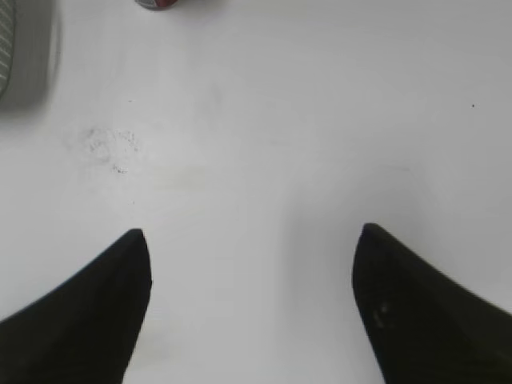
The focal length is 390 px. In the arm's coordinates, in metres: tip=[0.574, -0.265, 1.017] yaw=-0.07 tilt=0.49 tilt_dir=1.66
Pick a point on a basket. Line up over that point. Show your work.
Basket: pixel (6, 48)
Spot straight below the gripper: (270, 220)
Gap right in the image ~ -0.216 m
Gap up in the image ~ 0.145 m
Image right, in the arm's axes = (cos(yaw), sin(yaw)) = (cos(-0.07), sin(-0.07)) = (0.998, -0.070)
Image up, in the arm's axes = (-sin(yaw), cos(yaw)) = (0.070, 0.998)
Move = gap right * image right + gap up * image up = -0.216 * (0.998, -0.070) + 0.145 * (0.070, 0.998) = (-0.205, 0.160) m
New position = tip + move = (0.574, -0.265) + (-0.205, 0.160) = (0.369, -0.105) m
Length of the move = sqrt((-0.205)**2 + 0.160**2) = 0.260 m
Lined up already (within 0.02 m)? 0.260 >= 0.02, so no
